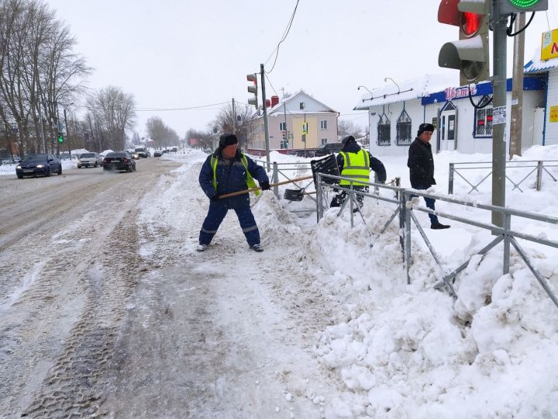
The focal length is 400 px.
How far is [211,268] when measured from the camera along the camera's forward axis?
209 inches

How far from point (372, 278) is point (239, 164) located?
3.12 meters

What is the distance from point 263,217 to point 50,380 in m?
5.09

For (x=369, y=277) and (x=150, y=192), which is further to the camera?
(x=150, y=192)

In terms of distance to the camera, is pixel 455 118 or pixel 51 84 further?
pixel 51 84

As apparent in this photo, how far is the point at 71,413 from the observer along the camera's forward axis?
2543 mm

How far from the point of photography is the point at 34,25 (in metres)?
35.7

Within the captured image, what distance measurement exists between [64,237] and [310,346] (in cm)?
545

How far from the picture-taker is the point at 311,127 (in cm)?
5872

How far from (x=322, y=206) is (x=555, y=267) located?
4.63m

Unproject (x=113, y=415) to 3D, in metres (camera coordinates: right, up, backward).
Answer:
(-1.05, -1.31, -2.54)

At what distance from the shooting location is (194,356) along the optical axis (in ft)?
10.4

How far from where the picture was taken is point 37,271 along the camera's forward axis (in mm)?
5168

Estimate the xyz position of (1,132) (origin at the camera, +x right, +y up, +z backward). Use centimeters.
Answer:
(-2580, 718, -3719)

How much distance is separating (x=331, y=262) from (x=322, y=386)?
200 centimetres

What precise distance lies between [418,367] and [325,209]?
4.49 m

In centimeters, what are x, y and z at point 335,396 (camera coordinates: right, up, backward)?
(37, -124, -265)

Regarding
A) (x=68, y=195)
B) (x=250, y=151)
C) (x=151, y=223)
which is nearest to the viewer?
(x=151, y=223)

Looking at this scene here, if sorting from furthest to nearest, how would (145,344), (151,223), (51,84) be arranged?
(51,84), (151,223), (145,344)

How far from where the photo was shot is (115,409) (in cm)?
259

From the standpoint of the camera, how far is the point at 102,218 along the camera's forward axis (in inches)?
345

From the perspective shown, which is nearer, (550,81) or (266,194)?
(266,194)

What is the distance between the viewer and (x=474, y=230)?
4941 mm
